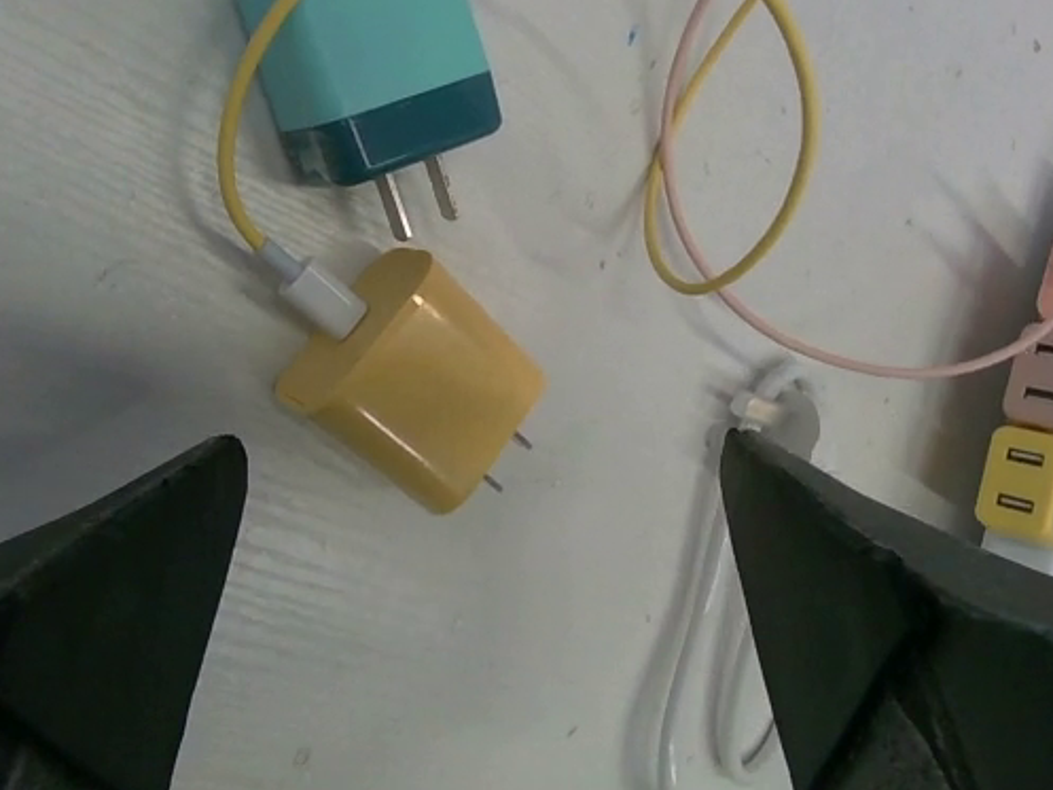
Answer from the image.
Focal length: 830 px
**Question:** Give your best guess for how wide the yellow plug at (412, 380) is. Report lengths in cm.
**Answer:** Approx. 4.2 cm

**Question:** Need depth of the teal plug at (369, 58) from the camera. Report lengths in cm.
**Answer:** Approx. 15.5 cm

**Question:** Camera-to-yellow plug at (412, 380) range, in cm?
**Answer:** Approx. 16.8 cm

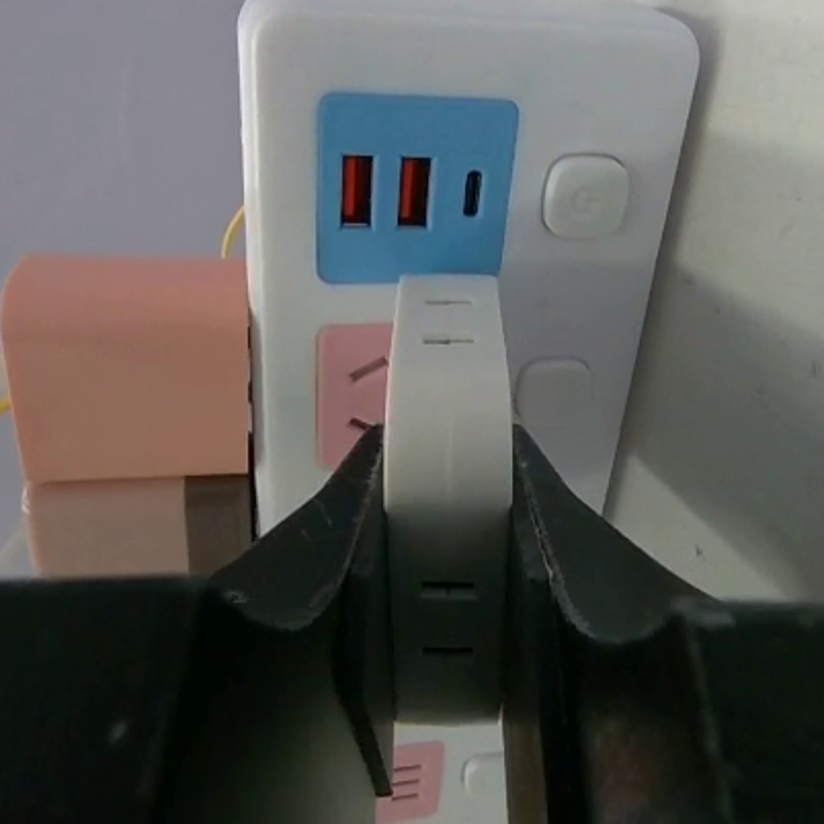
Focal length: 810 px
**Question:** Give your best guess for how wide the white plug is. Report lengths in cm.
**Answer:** Approx. 1.7 cm

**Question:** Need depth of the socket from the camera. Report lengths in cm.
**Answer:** Approx. 14.2 cm

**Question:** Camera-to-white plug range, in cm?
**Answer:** Approx. 11.2 cm

